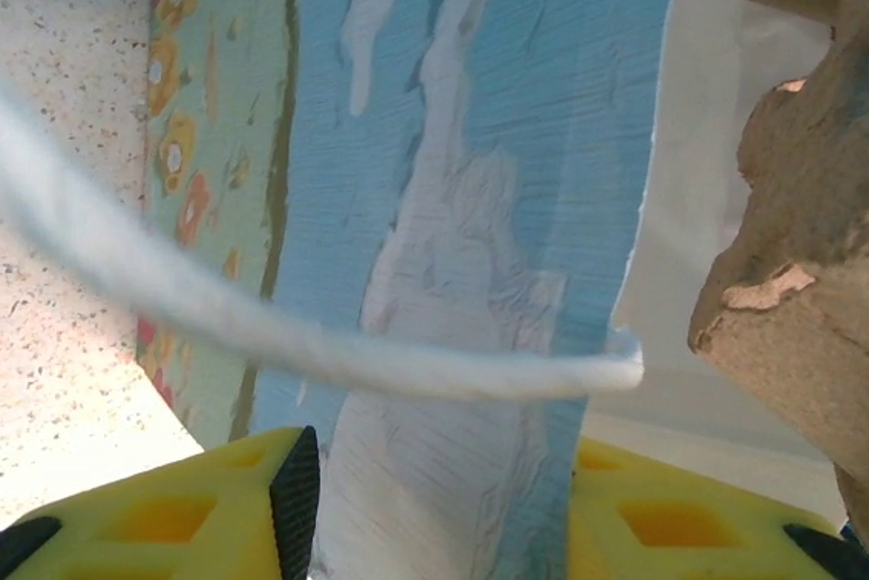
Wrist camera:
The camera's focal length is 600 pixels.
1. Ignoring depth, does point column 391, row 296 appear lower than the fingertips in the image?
No.
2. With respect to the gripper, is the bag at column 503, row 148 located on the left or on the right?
Right.
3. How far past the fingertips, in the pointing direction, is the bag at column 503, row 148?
~16 mm.
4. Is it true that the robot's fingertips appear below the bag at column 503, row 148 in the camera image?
Yes.
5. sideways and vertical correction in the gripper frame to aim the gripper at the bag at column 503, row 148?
12 mm to the right, 45 mm up.
